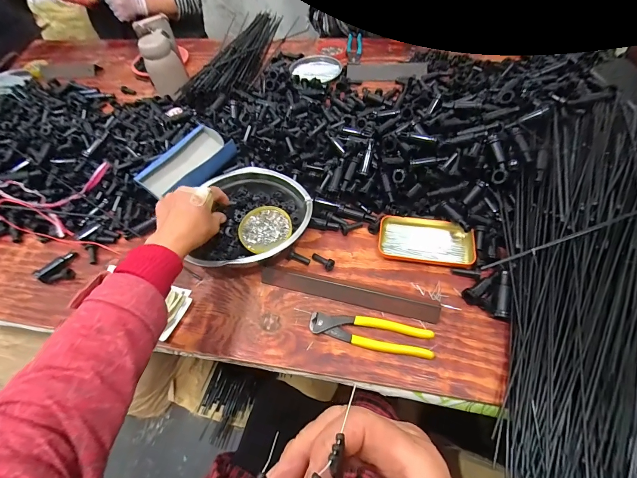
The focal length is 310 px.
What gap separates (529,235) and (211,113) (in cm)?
62.6

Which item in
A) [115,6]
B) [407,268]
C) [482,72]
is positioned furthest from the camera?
[115,6]

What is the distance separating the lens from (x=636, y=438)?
0.33 m

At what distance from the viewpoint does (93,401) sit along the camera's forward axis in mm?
267

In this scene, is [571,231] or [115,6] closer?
[571,231]

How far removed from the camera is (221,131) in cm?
63.0

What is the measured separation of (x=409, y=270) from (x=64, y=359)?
1.406 ft

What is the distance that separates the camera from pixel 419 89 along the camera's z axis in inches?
28.23

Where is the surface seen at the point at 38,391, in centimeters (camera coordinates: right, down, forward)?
(-22.4, 12.2, 24.7)

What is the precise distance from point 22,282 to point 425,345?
67.8cm

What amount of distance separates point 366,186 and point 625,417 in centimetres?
43.4

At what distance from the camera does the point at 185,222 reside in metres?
0.41

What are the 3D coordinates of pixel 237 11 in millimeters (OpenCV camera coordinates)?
(-463, -1303, 1772)

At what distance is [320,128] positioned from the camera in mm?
589

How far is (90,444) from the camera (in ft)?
0.84

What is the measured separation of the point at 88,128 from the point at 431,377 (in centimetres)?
85.0

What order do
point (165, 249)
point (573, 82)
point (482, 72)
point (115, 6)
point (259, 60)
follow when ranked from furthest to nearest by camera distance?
point (115, 6)
point (259, 60)
point (482, 72)
point (573, 82)
point (165, 249)

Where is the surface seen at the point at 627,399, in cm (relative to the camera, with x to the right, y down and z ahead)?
(34.5, 17.9, 34.4)

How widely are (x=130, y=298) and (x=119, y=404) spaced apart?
0.324 feet

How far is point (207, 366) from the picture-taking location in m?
1.15

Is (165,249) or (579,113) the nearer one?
(165,249)

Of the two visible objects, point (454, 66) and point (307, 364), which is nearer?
point (307, 364)

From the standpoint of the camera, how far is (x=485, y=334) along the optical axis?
424 millimetres
